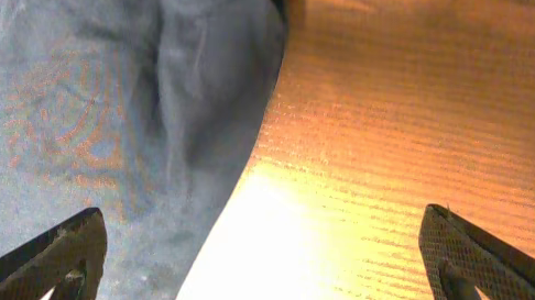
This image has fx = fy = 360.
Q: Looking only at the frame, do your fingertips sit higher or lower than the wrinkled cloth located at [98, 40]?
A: lower
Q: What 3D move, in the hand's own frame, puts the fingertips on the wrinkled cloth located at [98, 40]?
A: 8.3 cm to the left; 2.6 cm up; 10.7 cm forward
